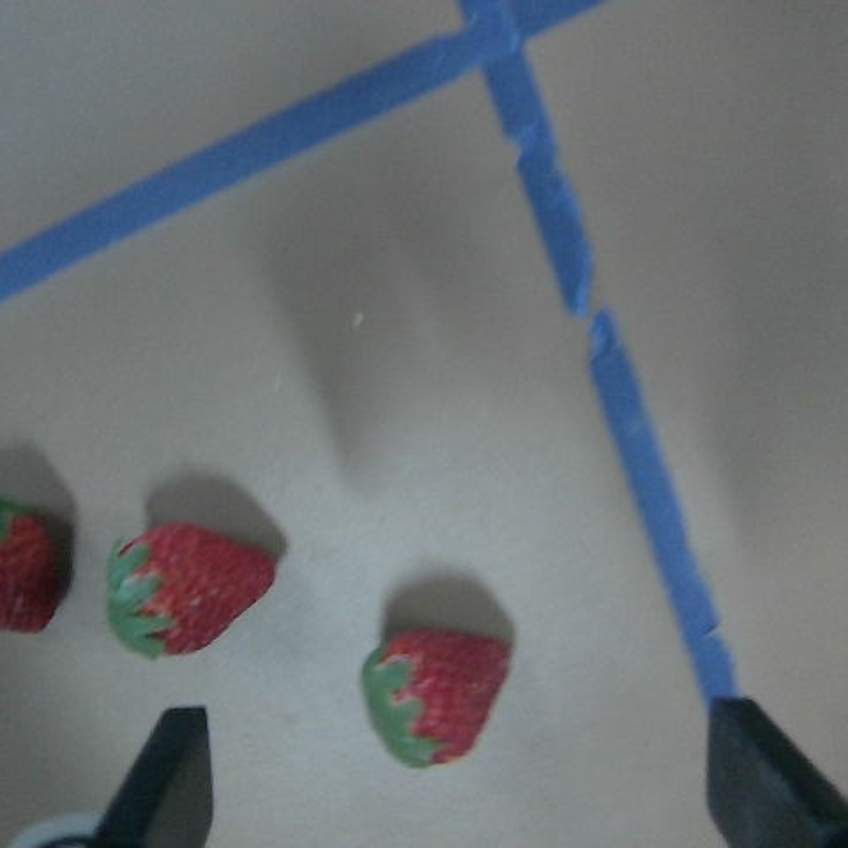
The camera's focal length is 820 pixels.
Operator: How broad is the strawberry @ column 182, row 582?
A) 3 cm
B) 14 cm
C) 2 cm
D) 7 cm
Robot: A
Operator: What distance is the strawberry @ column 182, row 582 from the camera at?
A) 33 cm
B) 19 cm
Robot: B
